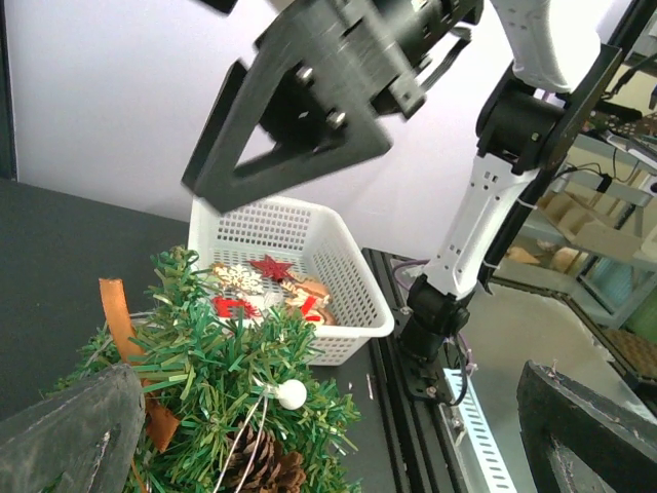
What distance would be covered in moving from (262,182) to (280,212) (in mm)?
585

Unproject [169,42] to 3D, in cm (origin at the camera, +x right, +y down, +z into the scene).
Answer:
(-27.4, -35.3, 68.3)

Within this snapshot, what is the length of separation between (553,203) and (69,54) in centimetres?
254.1

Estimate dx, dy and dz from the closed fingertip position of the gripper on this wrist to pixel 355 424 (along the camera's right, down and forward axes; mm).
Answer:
(31, 185, 405)

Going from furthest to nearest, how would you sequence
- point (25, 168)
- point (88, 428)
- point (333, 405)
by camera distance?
point (25, 168) > point (333, 405) > point (88, 428)

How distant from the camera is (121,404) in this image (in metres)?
0.09

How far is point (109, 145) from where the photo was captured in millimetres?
760

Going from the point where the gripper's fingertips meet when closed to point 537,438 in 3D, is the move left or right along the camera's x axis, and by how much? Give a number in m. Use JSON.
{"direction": "right", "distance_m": 0.044}

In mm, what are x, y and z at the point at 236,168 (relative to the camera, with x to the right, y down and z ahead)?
(-39, -33, 167)

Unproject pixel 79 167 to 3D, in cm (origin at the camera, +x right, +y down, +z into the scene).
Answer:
(-48.8, -15.9, 77.8)

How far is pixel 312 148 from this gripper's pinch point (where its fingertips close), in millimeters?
108

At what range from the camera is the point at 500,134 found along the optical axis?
0.44 metres

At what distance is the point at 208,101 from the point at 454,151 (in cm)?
48.5

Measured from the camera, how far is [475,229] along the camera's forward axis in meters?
0.50

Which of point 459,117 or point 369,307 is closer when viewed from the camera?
point 369,307

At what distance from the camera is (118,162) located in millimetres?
778

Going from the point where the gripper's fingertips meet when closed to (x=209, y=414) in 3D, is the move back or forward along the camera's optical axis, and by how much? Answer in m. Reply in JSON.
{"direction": "forward", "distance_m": 0.072}

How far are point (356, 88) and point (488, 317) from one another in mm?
763

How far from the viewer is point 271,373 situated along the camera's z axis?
0.20 m

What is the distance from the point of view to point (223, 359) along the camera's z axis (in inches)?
7.25

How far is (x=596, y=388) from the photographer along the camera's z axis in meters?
0.72

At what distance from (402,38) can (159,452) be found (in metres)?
0.21

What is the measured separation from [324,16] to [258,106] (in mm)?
40

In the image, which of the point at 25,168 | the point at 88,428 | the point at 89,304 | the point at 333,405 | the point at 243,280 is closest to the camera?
the point at 88,428

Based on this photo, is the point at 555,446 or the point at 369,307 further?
the point at 369,307

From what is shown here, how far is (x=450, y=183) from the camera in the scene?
2.795ft

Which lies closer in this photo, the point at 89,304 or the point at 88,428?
the point at 88,428
